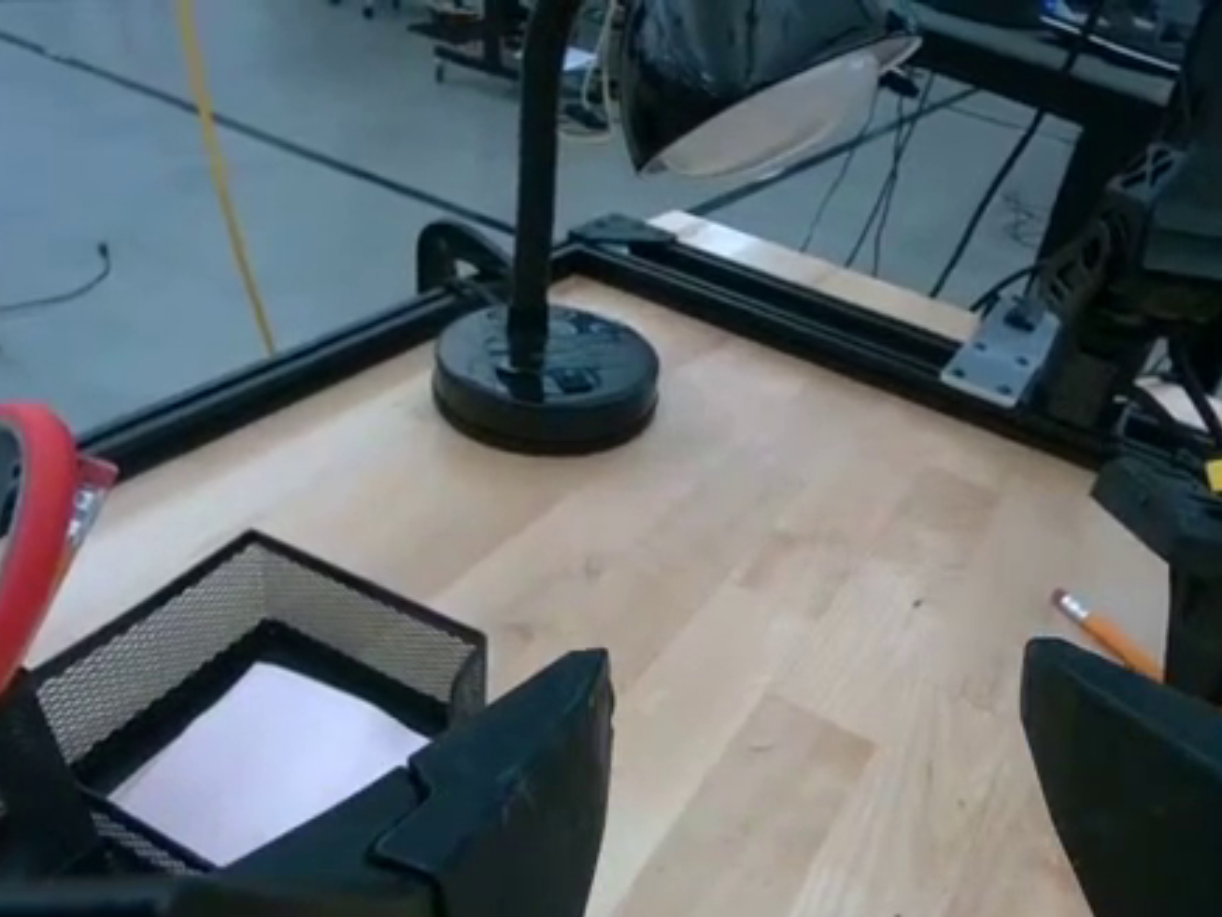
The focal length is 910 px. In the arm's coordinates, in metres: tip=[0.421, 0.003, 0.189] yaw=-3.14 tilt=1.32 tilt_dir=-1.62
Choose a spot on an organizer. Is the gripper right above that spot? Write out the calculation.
Organizer: at (26, 766)
Spot straight below the gripper: below the picture
Error right in the picture ≈ -0.167 m
Error up in the picture ≈ 0.072 m
Picture right, in the arm's axes = (cos(yaw), sin(yaw)) = (cos(-3.14), sin(-3.14)) = (-1.000, -0.002)
Picture up, in the arm's axes = (-sin(yaw), cos(yaw)) = (0.002, -1.000)
Move = error right · picture right + error up · picture up = -0.167 · (-1.000, -0.002) + 0.072 · (0.002, -1.000) = (0.167, -0.072) m
New position = tip + move = (0.421, 0.003) + (0.167, -0.072) = (0.588, -0.069) m
Distance to move = √(0.167² + (-0.072)²) = 0.182 m
Lined up (within 0.02 m)? 0.182 ≥ 0.02, so no
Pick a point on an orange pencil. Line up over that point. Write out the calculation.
Orange pencil: at (1091, 621)
Spot straight below the gripper: below the picture
Error right in the picture ≈ 0.203 m
Error up in the picture ≈ 0.255 m
Picture right, in the arm's axes = (cos(yaw), sin(yaw)) = (cos(-3.14), sin(-3.14)) = (-1.000, -0.002)
Picture up, in the arm's axes = (-sin(yaw), cos(yaw)) = (0.002, -1.000)
Move = error right · picture right + error up · picture up = 0.203 · (-1.000, -0.002) + 0.255 · (0.002, -1.000) = (-0.202, -0.255) m
New position = tip + move = (0.421, 0.003) + (-0.202, -0.255) = (0.219, -0.252) m
Distance to move = √((-0.202)² + (-0.255)²) = 0.325 m
Lined up already (within 0.02 m)? 0.325 ≥ 0.02, so no
